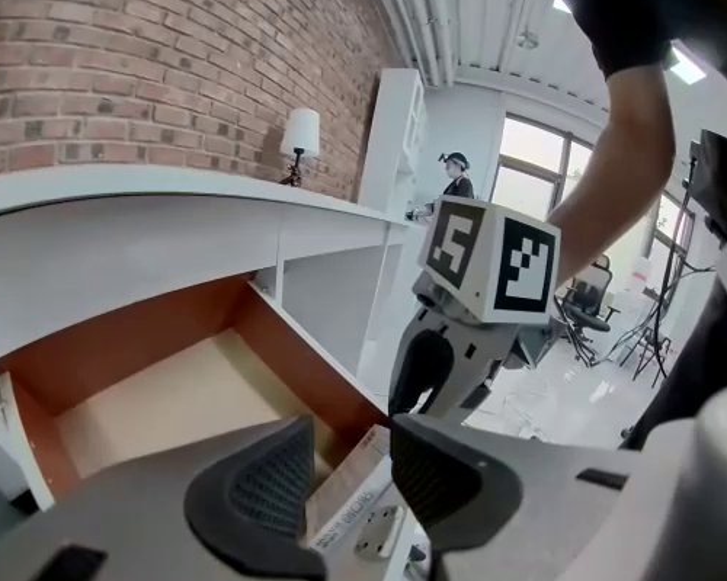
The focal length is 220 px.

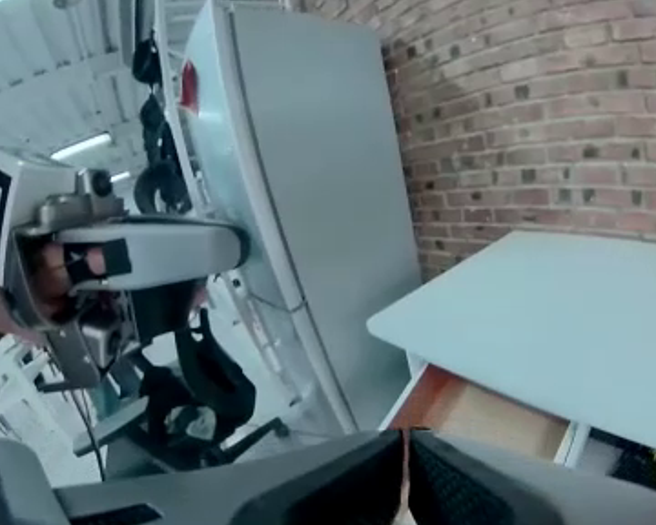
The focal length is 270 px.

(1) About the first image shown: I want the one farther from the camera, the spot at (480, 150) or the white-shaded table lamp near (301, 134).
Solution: The spot at (480, 150)
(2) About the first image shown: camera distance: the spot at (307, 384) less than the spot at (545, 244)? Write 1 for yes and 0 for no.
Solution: 0
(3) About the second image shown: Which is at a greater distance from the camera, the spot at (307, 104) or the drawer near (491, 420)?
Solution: The spot at (307, 104)
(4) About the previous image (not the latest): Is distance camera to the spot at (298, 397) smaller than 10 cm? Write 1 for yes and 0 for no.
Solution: 0
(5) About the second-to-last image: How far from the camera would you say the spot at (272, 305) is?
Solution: 26.0 cm
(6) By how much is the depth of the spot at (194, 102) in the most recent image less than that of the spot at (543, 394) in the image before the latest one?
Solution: 29.6 cm
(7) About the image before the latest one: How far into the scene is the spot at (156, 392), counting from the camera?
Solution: 17.3 cm
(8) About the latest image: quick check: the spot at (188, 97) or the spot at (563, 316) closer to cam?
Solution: The spot at (563, 316)
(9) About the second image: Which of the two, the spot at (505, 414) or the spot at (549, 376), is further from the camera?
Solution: The spot at (505, 414)
